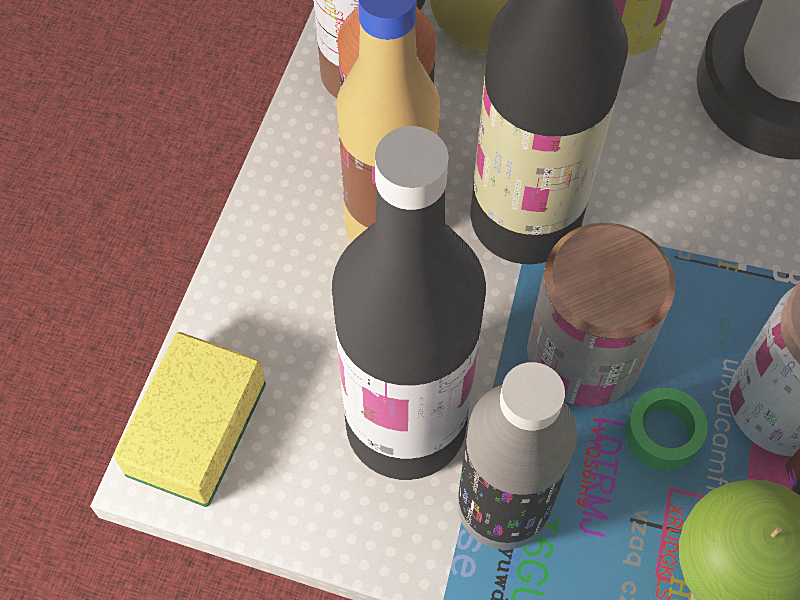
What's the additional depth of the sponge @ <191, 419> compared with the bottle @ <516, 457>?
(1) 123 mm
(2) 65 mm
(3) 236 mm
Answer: 1
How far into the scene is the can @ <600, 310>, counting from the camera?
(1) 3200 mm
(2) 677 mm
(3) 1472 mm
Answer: 2
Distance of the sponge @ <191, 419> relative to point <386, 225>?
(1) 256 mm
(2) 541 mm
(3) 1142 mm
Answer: 1
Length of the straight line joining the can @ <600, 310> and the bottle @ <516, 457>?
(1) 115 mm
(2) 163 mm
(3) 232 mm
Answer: 1
